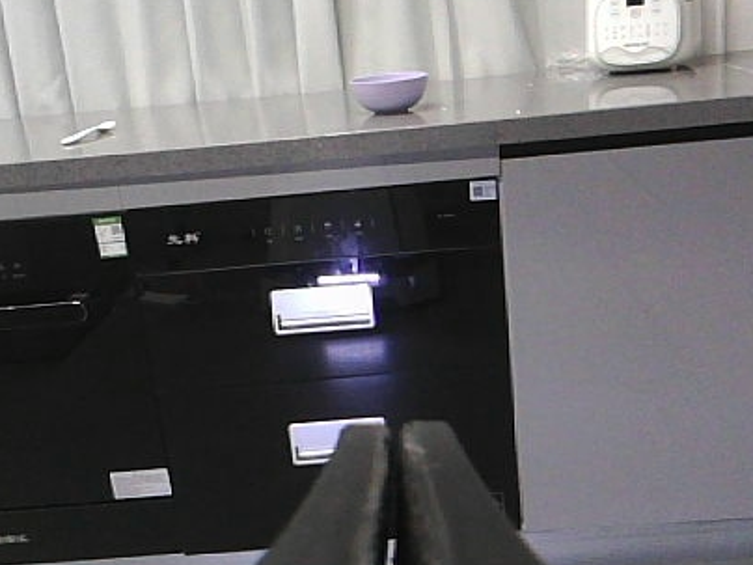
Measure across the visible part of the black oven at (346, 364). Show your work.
Actual span ≈ 57.5 cm
Edge pixels: (154, 382), (507, 350)
Apparent span = √((507 − 154)² + (382 − 350)²) = 354 px
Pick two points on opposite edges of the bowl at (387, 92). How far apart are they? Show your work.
Actual span ≈ 11.5 cm
Edge pixels: (353, 92), (424, 92)
Apparent span = 424 − 353 = 71 px
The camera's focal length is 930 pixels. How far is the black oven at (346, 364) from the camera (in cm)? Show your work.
Distance from the camera = focal length × actual span / apparent span = 930 × 57.5 / 354 = 151.1 cm
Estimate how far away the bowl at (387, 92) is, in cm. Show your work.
Distance from the camera = focal length × actual span / apparent span = 930 × 11.5 / 71 = 150.6 cm
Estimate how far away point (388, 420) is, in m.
1.532
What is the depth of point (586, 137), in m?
1.369
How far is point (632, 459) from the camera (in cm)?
153.6
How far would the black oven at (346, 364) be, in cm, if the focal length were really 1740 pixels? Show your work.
Distance from the camera = focal length × actual span / apparent span = 1740 × 57.5 / 354 = 282.6 cm
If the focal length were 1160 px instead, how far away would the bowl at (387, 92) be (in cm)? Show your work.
Distance from the camera = focal length × actual span / apparent span = 1160 × 11.5 / 71 = 187.9 cm
